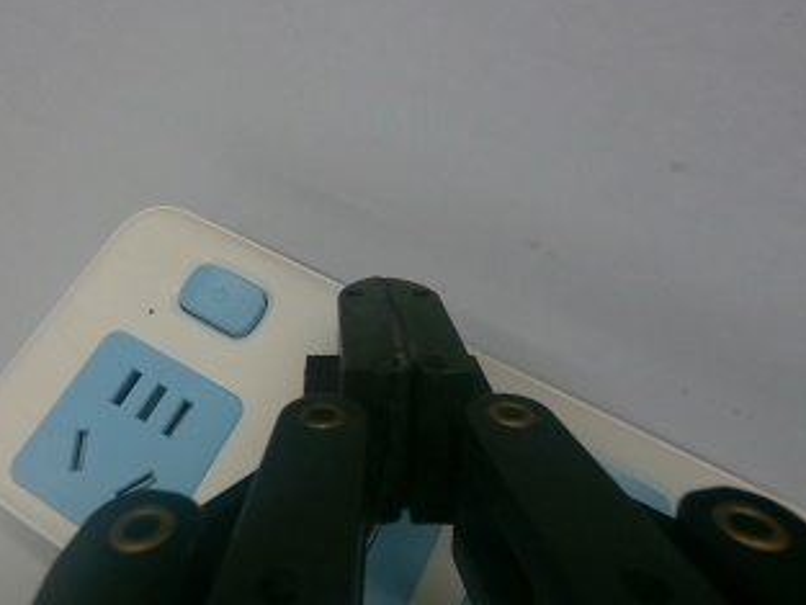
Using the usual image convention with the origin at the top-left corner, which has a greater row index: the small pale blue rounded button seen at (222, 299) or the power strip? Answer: the power strip
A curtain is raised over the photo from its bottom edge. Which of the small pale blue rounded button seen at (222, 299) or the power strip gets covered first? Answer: the power strip
